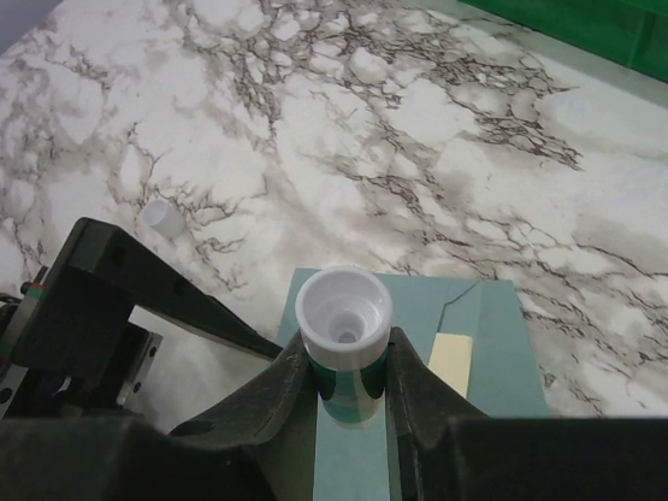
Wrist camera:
So how long's the small white cap at x=159, y=213?
around 28 millimetres
I need the width of the small white cap at x=159, y=213.
around 20 millimetres
Work out how far the small white cap at x=159, y=213 is from the camera's viewpoint.
around 312 millimetres
